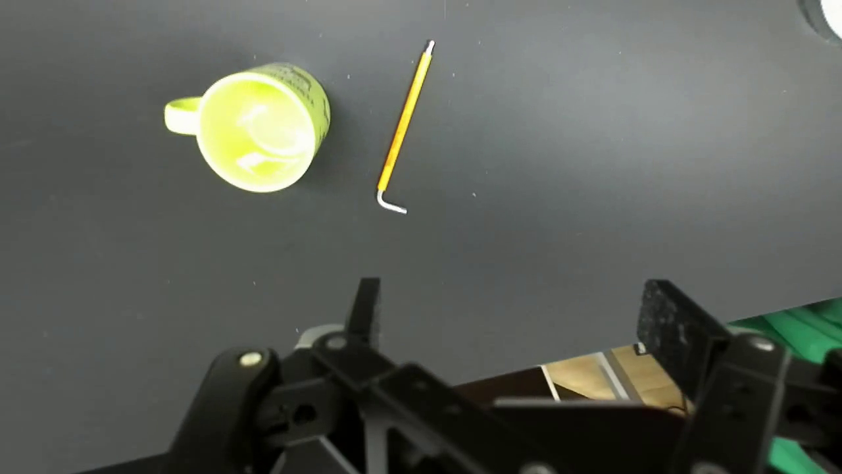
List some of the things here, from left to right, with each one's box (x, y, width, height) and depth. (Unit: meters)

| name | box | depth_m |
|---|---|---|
| yellow mug | [164, 63, 166, 129] | 0.437 |
| green fabric | [732, 299, 110, 175] | 0.635 |

